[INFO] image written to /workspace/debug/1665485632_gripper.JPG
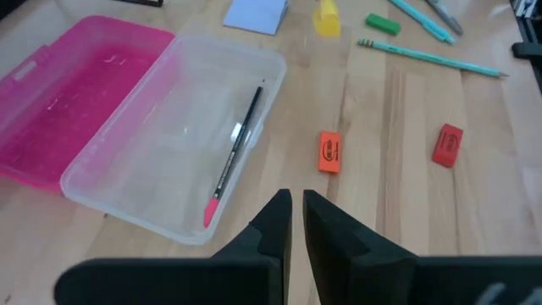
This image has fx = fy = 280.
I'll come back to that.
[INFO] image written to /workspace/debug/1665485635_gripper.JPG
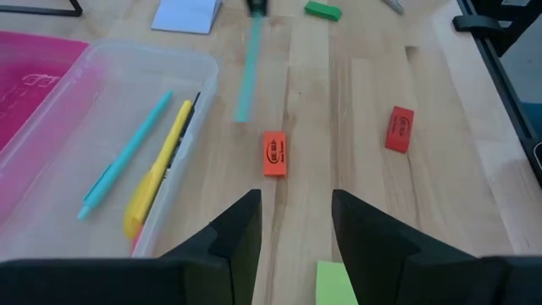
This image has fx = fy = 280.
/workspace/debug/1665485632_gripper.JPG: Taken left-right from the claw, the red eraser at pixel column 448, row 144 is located 0.17 meters to the right.
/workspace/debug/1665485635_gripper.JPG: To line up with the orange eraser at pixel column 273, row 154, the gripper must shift left.
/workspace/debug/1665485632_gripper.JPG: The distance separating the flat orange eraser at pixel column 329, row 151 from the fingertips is 0.17 meters.
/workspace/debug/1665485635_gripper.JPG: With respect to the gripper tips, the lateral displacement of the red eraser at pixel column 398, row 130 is 0.11 meters to the right.
